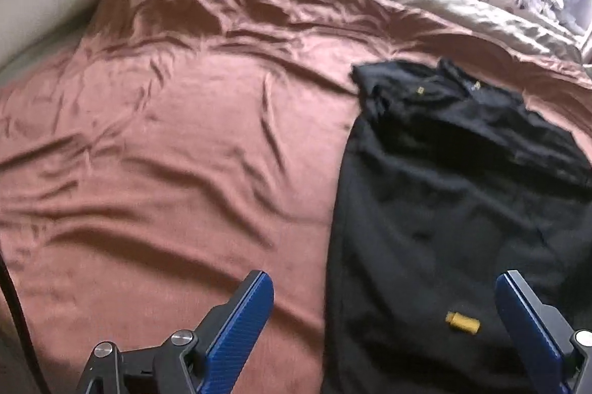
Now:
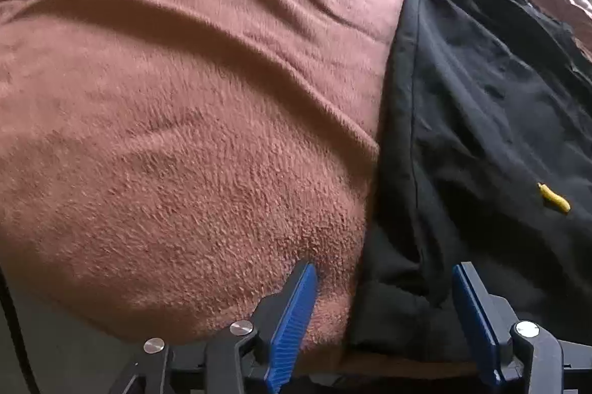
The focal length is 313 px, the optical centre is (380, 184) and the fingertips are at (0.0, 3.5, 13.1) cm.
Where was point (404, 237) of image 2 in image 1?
[337, 383]
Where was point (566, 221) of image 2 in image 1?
[474, 340]
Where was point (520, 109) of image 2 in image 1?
[450, 239]
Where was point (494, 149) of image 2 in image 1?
[403, 310]
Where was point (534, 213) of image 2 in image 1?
[440, 346]
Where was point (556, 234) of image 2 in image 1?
[463, 354]
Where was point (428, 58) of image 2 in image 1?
[353, 242]
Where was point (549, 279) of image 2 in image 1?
[461, 385]
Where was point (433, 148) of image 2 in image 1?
[358, 321]
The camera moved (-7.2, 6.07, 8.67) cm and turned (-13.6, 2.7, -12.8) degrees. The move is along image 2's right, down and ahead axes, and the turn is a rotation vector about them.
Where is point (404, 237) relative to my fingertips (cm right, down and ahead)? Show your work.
Match in image 1: (337, 383)
Lens distortion: too large to triangulate
Depth by eye ≈ 12.7 cm
Right of the camera = (x − centre x) × depth / focal length = (404 − 380) × 12.7 / 313 = 1.0 cm
Down from the camera = (y − centre y) × depth / focal length = (237 − 184) × 12.7 / 313 = 2.2 cm
From the fingertips = (right, down, depth) − fingertips = (1.0, 2.2, 12.7) − (0.0, 3.5, 13.1) = (1.0, -1.3, -0.4) cm
Would the fingertips close on that exact spot? maybe
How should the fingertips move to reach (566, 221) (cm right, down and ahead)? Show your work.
Match in image 1: (474, 340)
Lens distortion: too large to triangulate
Depth by eye ≈ 16.9 cm
Right of the camera ≈ 11.5 cm
Down from the camera ≈ 2.3 cm
From the fingertips = (right, down, depth) − fingertips = (11.5, 2.3, 16.9) − (0.0, 3.5, 13.1) = (11.5, -1.2, 3.8) cm
Would the fingertips close on that exact spot? no
